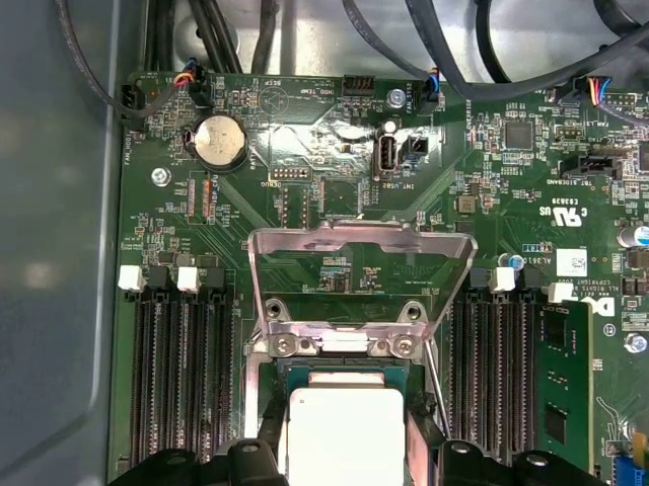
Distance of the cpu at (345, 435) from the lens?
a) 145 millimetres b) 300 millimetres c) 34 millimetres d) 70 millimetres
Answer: a
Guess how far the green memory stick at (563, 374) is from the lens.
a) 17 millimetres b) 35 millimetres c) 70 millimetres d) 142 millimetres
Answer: d
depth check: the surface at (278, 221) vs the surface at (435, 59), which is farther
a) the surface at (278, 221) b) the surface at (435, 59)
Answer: a
